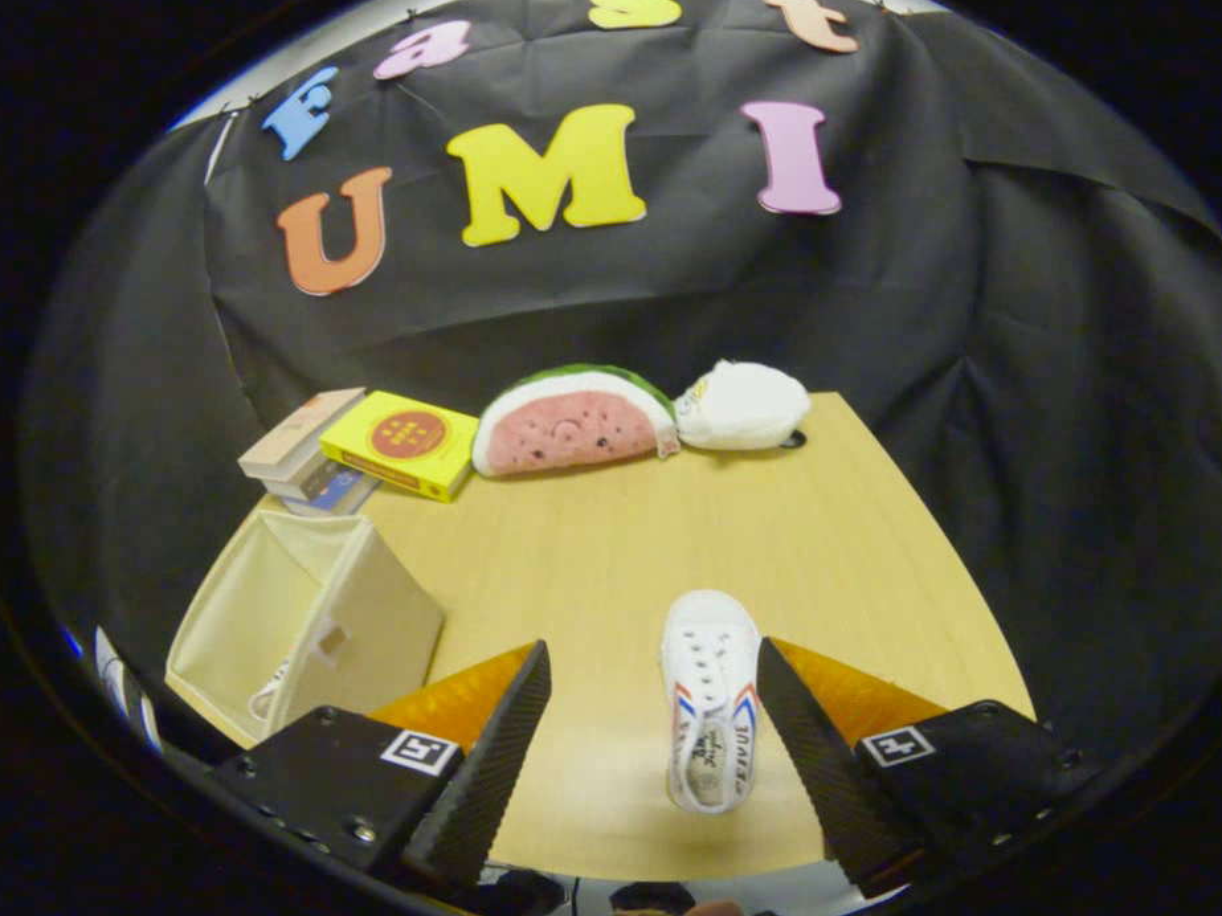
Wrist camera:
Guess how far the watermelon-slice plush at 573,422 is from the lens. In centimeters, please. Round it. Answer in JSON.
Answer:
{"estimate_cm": 56}
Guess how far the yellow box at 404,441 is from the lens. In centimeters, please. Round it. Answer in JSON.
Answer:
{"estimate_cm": 58}
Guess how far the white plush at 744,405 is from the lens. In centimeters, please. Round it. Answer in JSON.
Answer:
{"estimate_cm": 55}
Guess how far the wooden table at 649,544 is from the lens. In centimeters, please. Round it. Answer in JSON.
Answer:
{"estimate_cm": 46}
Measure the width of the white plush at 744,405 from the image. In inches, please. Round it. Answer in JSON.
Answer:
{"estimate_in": 8}
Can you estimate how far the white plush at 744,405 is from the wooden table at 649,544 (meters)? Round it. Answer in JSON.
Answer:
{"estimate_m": 0.24}
